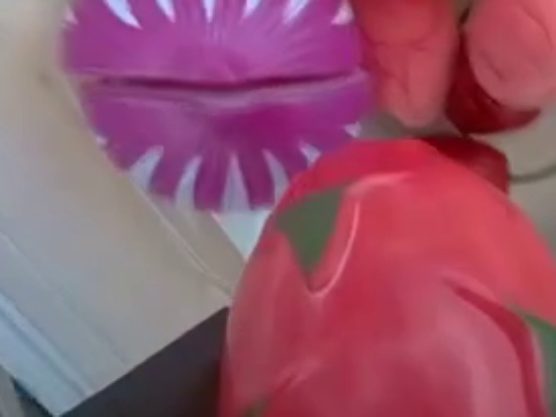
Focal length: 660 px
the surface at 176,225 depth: 0.167 m
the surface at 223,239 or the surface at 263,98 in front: The surface at 263,98
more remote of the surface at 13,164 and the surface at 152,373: The surface at 13,164
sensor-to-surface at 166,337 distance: 0.177 m
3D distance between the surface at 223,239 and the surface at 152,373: 0.090 m
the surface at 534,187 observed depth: 0.173 m
